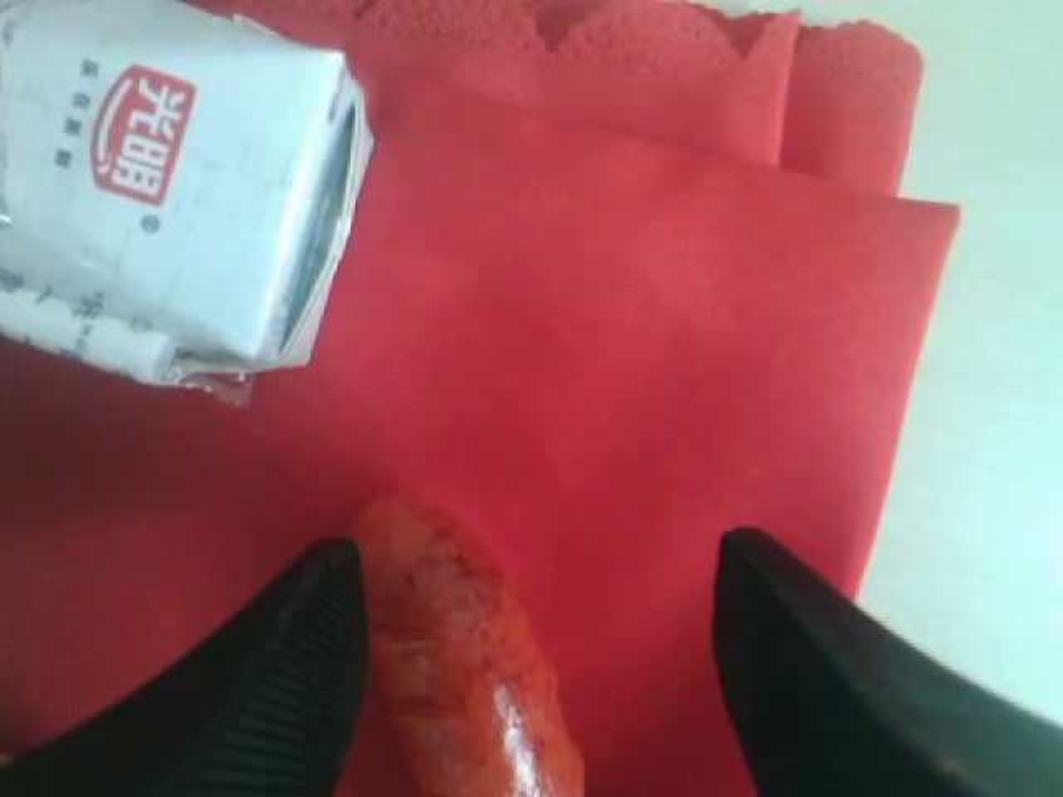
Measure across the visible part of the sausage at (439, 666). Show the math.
Actual size ≈ 2.7 cm
Opposite edges: (379, 691), (530, 629)
Apparent size = √((530 - 379)² + (691 - 629)²) = 163 px
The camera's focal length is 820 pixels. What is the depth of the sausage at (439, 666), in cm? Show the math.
Depth = focal length × actual size / apparent size = 820 × 2.7 / 163 = 13.6 cm
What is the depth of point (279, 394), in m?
0.150
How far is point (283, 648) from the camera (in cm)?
8.7
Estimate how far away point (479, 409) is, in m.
0.149
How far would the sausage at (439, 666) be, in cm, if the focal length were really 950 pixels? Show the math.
Depth = focal length × actual size / apparent size = 950 × 2.7 / 163 = 15.7 cm
